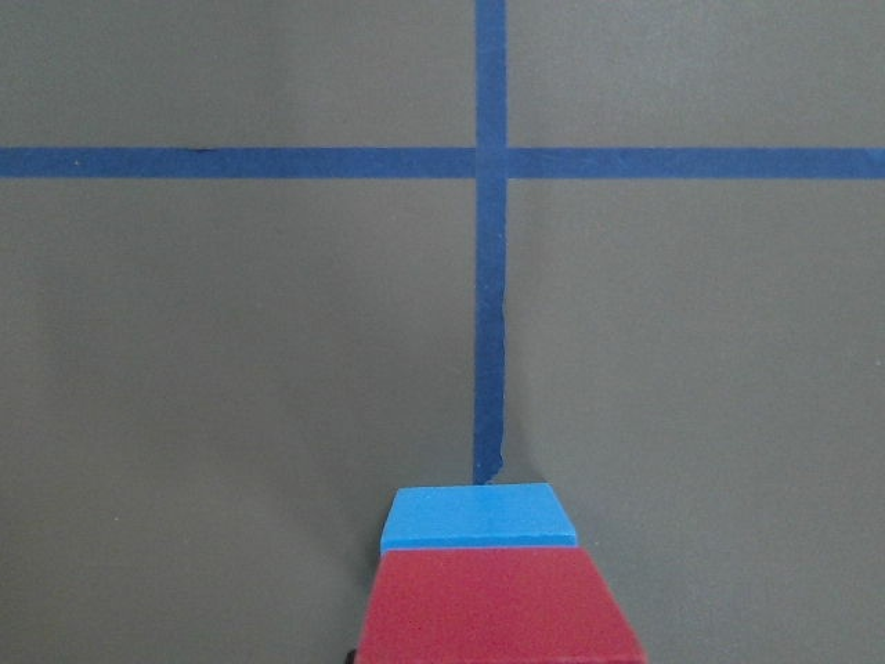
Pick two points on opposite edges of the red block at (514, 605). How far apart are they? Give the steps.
Actual span ~ 5.1 cm
Edges: (369, 605), (617, 605)
Span in pixels = 617 - 369 = 248 px
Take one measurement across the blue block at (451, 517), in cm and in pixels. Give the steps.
Actual span ~ 5.0 cm
Edges: (388, 520), (565, 514)
Span in pixels = sqrt((565 - 388)**2 + (520 - 514)**2) = 177 px
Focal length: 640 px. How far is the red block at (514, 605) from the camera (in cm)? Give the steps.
Distance from the camera = focal length * actual span / span in pixels = 640 * 5.1 / 248 = 13.2 cm
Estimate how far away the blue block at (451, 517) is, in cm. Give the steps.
Distance from the camera = focal length * actual span / span in pixels = 640 * 5.0 / 177 = 18.1 cm
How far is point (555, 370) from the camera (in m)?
0.21
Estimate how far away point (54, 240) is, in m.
0.21
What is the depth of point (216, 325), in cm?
21.1
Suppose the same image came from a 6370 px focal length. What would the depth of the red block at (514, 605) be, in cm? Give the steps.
Distance from the camera = focal length * actual span / span in pixels = 6370 * 5.1 / 248 = 131.0 cm
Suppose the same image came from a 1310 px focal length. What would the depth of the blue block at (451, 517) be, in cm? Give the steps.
Distance from the camera = focal length * actual span / span in pixels = 1310 * 5.0 / 177 = 37.0 cm
